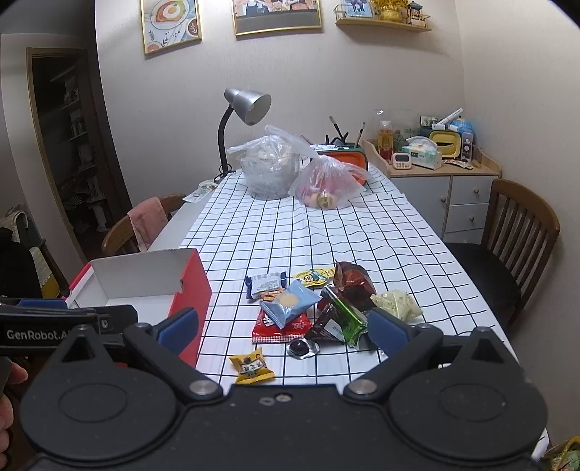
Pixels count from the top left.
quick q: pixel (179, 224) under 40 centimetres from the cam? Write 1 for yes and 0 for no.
0
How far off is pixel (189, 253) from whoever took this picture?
47.6 centimetres
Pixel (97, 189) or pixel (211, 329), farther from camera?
Pixel (97, 189)
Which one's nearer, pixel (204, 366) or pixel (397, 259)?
Pixel (204, 366)
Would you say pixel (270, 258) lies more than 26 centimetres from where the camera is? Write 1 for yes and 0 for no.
1
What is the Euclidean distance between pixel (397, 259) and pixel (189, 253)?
41.8 centimetres
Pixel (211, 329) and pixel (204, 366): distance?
7.9 centimetres
